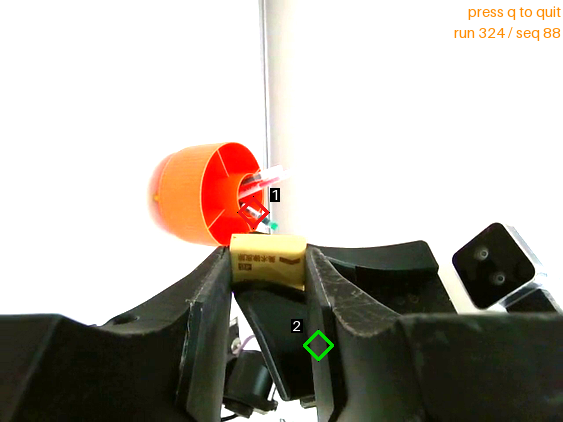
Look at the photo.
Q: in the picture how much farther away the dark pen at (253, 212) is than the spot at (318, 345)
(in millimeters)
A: Depth difference is 372 millimeters.
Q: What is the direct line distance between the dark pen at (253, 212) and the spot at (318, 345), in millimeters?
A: roughly 378 millimeters
